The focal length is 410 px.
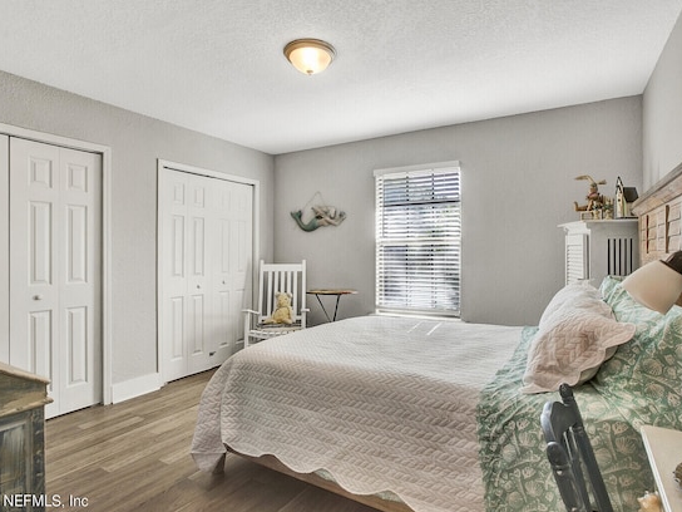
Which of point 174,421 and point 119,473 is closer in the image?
point 119,473

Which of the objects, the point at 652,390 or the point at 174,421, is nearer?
the point at 652,390

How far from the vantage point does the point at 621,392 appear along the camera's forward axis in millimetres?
1479

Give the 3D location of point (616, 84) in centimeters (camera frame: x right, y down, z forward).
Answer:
(210, -130, 302)

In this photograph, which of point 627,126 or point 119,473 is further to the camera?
point 627,126

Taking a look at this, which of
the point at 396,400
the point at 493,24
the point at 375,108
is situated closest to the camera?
the point at 396,400

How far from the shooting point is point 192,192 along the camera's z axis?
167 inches

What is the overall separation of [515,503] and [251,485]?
1427mm

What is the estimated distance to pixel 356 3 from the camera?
2.06 m

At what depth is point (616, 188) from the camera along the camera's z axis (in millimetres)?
3062

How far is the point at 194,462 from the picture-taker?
95.9 inches

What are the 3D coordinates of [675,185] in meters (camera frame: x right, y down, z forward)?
(1.36, -0.29, 1.60)

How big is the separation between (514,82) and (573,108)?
0.85m

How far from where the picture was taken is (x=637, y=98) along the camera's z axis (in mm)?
3218

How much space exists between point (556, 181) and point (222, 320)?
145 inches

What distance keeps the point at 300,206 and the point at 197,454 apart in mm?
3239

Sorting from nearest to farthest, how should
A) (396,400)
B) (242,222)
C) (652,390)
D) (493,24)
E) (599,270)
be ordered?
(652,390) → (396,400) → (493,24) → (599,270) → (242,222)

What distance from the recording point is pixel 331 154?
480 cm

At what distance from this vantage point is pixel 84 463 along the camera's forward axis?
2.51m

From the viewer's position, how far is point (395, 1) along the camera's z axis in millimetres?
2038

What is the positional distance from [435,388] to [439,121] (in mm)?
2869

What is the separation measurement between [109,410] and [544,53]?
4.14 metres

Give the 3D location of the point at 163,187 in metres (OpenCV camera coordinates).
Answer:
(-1.70, -0.66, 3.96)
